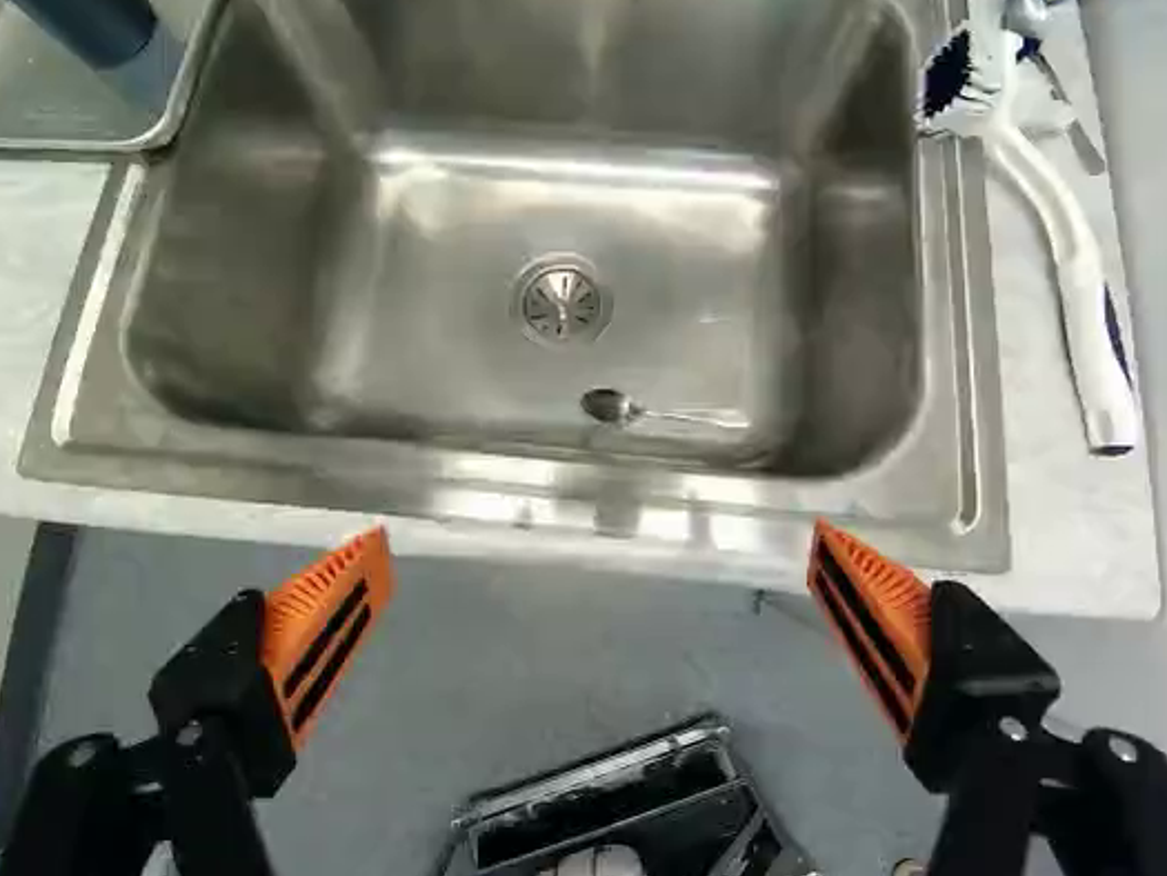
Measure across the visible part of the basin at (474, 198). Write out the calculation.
True size ≈ 61.4 cm
Edges: (112, 178), (982, 228)
Size in the image = √((982 - 112)² + (228 - 178)²) = 871 px
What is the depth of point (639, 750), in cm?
106.4
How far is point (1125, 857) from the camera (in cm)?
8.3
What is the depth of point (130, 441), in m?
0.352
